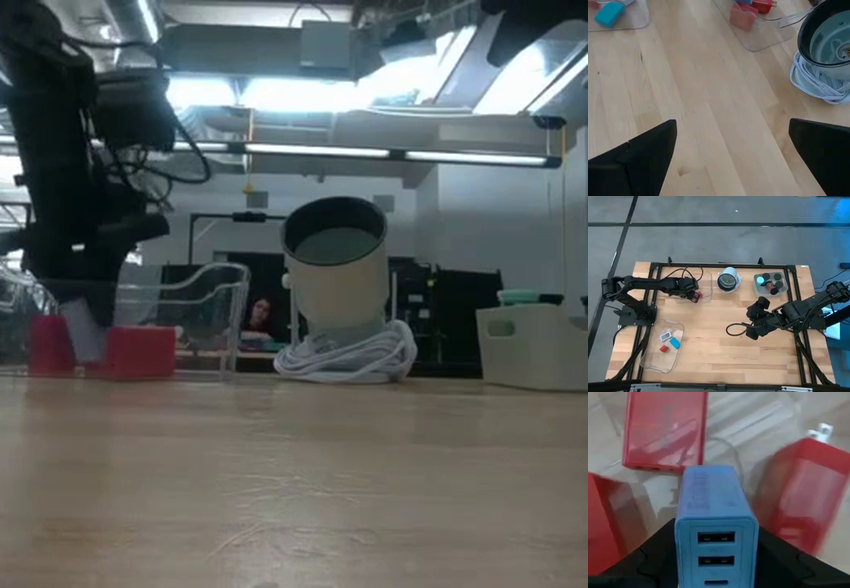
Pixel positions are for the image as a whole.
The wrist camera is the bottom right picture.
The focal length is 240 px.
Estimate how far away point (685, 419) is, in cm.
13.2
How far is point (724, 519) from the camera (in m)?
0.074
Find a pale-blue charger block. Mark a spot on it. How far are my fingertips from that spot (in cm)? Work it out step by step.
Where the fingertips would meet: pixel (710, 529), depth ≈ 11.0 cm
Pale-blue charger block: pixel (714, 529), depth ≈ 7.5 cm
Forward = object depth - fingertip depth = 7.5 - 11.0 = -3.5 cm
Right of the fingertips ≈ -0.2 cm
Down from the fingertips ≈ -0.6 cm
Straight-line distance = √(forward² + right² + down²) = √((-3.5)² + (-0.2)² + (-0.6)²) = 3.6 cm
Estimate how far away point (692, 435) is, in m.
0.132
